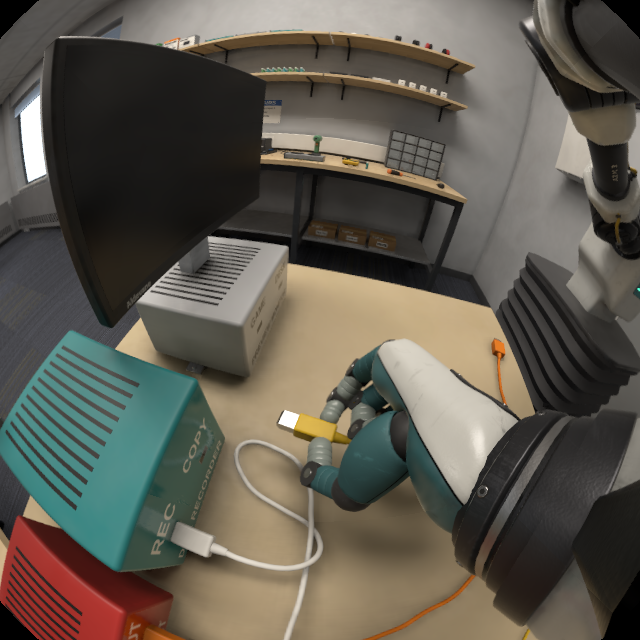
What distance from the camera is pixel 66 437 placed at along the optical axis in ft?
0.29

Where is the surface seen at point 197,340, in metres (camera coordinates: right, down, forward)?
(-0.122, 0.020, 0.235)

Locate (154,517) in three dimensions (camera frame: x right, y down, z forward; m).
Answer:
(-0.091, 0.109, 0.091)

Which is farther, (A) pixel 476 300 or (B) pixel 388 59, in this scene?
(A) pixel 476 300

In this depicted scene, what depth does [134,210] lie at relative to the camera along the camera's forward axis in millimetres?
129

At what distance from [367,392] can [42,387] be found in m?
0.25

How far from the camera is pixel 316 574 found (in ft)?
0.42

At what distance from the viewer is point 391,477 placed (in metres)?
0.09

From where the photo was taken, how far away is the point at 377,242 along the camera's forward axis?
1.77 m

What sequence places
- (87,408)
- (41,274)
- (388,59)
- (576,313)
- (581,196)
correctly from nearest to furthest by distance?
(87,408) → (576,313) → (581,196) → (388,59) → (41,274)

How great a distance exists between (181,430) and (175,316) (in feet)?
0.42

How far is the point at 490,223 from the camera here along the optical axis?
184.6 centimetres

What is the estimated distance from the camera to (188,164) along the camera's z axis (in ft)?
0.56

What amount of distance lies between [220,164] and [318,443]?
26.9 cm

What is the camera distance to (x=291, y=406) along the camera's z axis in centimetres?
24.6

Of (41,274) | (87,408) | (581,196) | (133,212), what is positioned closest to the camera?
(87,408)

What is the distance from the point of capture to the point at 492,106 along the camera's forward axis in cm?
118.3

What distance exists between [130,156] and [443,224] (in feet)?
7.67

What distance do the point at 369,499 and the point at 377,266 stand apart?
2218 mm

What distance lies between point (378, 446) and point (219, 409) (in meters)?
0.19

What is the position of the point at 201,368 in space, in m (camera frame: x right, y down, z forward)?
(-0.131, 0.054, 0.260)

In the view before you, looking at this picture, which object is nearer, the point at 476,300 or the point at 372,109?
the point at 372,109

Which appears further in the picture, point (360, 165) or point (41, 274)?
point (41, 274)
